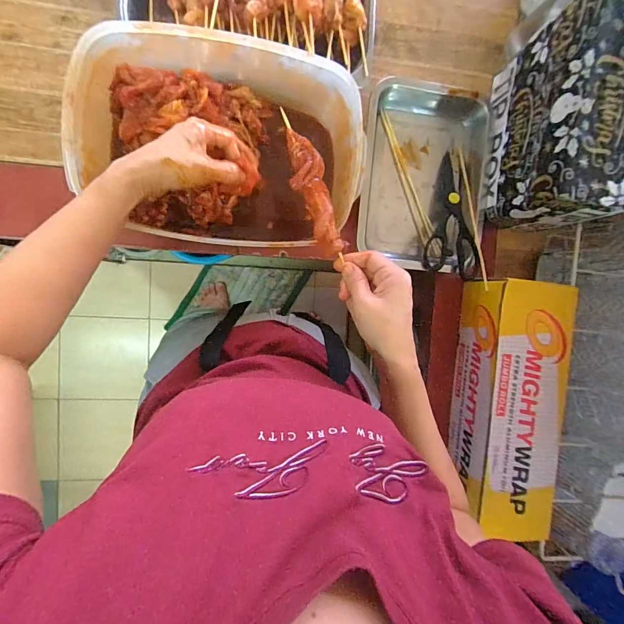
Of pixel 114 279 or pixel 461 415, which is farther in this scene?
pixel 114 279

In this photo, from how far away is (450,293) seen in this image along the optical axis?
0.594m

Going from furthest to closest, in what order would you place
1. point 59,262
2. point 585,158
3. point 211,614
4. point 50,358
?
point 50,358
point 585,158
point 59,262
point 211,614

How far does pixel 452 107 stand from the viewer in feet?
1.752

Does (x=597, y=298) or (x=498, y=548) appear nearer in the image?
(x=498, y=548)

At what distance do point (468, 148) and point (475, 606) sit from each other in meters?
0.555

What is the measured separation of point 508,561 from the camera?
24.9cm

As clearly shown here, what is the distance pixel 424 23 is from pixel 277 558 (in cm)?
67.9

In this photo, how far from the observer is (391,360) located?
14.00 inches

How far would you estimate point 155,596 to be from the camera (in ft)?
0.541

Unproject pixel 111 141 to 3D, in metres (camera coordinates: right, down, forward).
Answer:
(-0.246, -0.210, 0.439)

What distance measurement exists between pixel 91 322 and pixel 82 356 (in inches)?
4.97

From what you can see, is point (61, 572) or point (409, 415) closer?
point (61, 572)

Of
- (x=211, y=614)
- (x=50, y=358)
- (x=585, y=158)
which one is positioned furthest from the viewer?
(x=50, y=358)

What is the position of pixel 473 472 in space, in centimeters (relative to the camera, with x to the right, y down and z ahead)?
(23.2, 23.1, 51.3)

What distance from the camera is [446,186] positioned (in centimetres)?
54.1

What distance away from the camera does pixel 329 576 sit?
0.178 meters

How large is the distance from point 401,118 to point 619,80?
0.252 m

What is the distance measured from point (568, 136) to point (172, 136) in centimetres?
42.6

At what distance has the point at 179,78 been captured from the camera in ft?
1.401

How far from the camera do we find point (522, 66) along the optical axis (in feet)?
1.570

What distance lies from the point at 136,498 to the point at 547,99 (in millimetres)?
572

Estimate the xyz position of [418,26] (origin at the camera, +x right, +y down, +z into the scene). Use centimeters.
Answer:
(15.8, -42.2, 52.9)
